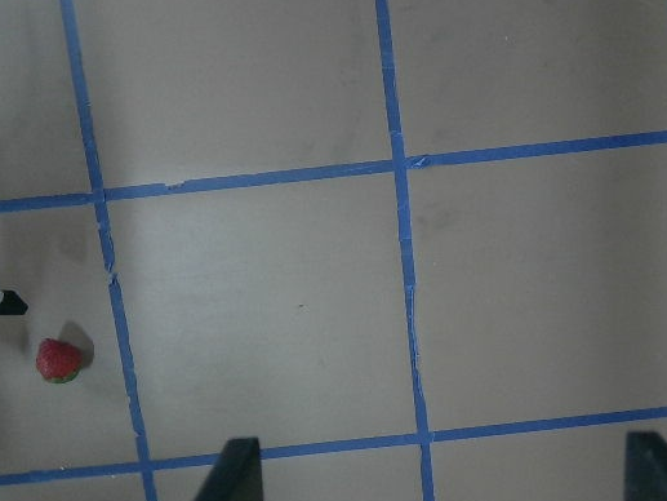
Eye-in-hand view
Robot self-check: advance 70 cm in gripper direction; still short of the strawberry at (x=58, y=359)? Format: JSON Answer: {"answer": false}
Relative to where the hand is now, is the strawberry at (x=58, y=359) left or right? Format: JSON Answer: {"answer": "left"}
